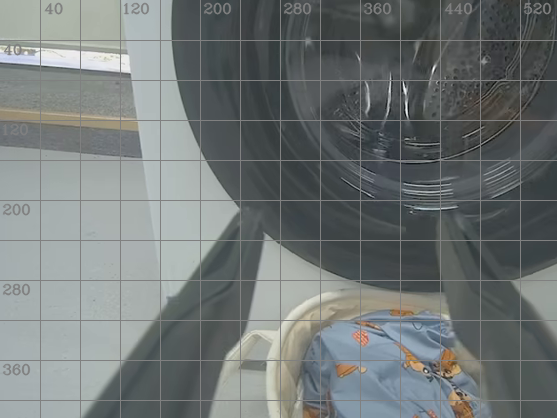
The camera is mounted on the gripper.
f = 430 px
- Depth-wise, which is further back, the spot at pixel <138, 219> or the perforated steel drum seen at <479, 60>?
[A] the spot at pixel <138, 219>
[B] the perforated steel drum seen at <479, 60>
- A
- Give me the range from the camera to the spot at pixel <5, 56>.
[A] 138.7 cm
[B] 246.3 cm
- A
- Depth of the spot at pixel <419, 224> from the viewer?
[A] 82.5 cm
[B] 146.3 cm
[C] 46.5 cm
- C
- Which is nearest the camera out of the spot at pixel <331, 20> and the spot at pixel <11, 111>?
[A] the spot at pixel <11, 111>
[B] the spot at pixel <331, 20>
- B
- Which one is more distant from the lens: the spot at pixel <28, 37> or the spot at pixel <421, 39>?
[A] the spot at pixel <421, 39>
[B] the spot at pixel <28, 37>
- B
